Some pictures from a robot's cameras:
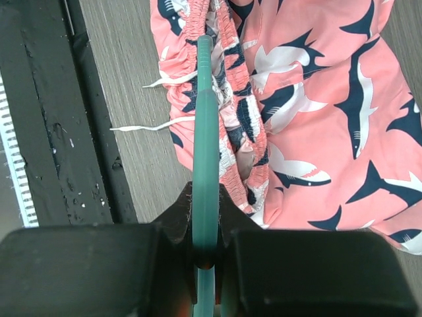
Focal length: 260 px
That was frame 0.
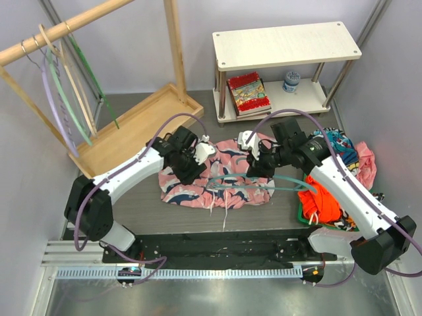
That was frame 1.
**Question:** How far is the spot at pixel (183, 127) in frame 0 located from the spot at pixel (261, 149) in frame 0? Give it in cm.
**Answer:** Looks like 10.0cm.

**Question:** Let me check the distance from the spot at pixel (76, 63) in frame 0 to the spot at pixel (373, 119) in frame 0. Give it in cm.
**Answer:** They're about 39.4cm apart.

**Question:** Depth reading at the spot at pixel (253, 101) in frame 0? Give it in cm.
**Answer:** The depth is 29.0cm.

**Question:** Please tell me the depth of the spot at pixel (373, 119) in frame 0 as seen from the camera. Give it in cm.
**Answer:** The spot at pixel (373, 119) in frame 0 sits about 30.6cm away.

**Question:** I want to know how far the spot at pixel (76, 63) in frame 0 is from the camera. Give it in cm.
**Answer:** Estimated at 35.8cm.

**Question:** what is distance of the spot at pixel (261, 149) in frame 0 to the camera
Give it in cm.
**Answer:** Roughly 29.7cm.

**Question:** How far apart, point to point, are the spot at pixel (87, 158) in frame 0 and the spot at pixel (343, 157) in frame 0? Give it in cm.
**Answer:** Roughly 33.5cm.

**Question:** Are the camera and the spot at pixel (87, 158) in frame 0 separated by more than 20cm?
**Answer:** Yes

